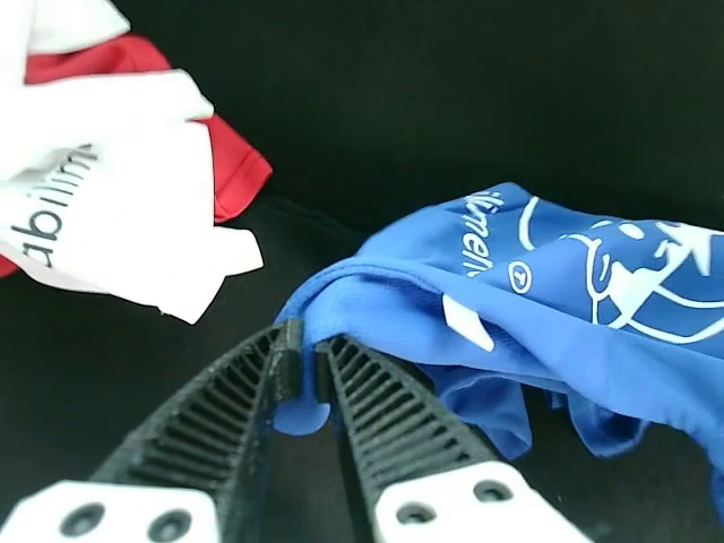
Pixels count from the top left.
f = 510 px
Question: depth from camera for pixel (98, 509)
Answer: Roughly 7.1cm from the viewpoint.

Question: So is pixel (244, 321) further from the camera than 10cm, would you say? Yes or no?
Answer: yes

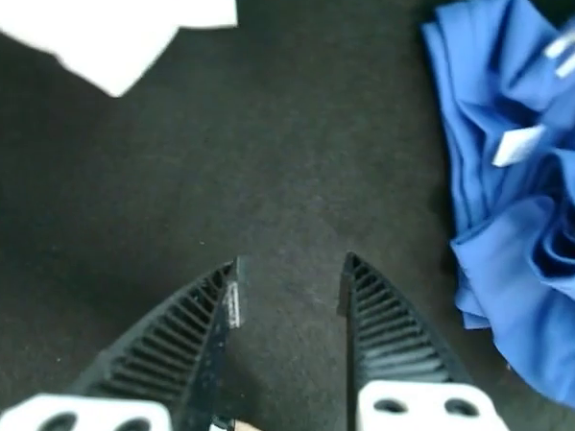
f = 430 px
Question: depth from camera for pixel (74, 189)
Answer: Roughly 21.3cm from the viewpoint.

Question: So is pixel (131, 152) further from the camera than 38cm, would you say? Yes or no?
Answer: no

